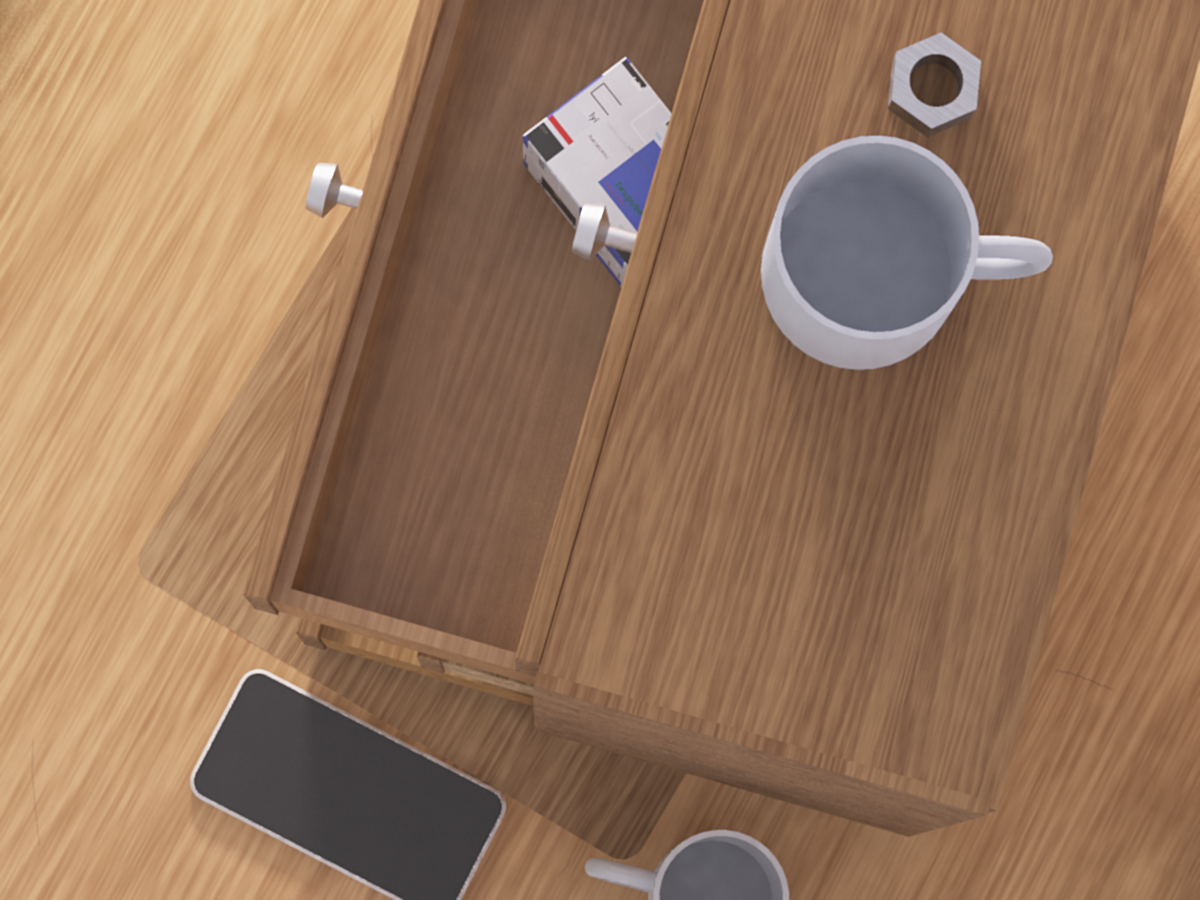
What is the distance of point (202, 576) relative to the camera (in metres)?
2.136

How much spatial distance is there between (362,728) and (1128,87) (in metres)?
0.585

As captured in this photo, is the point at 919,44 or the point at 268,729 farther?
the point at 268,729

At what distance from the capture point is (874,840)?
6.970 ft

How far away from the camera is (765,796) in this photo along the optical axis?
2.126 meters

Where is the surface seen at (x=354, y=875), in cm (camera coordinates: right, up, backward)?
(-13.2, -22.9, -211.0)

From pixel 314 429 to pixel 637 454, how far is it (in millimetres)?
183

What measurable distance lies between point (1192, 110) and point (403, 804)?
1.902 feet

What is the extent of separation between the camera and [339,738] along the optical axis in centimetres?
211.8

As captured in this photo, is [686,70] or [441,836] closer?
[686,70]

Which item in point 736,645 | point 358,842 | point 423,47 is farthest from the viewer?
point 358,842

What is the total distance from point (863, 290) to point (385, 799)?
0.487 metres

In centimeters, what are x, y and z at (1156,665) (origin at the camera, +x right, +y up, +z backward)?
(30.3, -11.7, -213.9)

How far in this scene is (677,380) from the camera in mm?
1775

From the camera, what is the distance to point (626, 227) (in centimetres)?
189.4

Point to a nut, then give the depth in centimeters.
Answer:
(946, 58), 177.9 centimeters

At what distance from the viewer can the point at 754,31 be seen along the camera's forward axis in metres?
1.795

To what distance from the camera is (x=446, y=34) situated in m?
1.911
